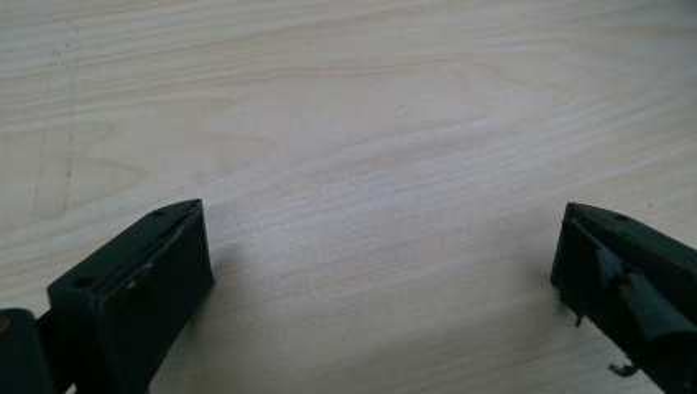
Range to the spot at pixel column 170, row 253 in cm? It's roughly 7.9 cm from the lens.
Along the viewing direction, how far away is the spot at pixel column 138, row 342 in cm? I'd say 6.9 cm.
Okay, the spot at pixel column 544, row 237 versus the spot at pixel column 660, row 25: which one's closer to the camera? Looks like the spot at pixel column 544, row 237.
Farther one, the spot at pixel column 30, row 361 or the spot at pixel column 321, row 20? The more distant is the spot at pixel column 321, row 20.
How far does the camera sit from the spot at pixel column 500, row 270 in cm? It's about 13.3 cm away.
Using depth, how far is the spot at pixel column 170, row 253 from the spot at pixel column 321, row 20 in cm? 14.8 cm
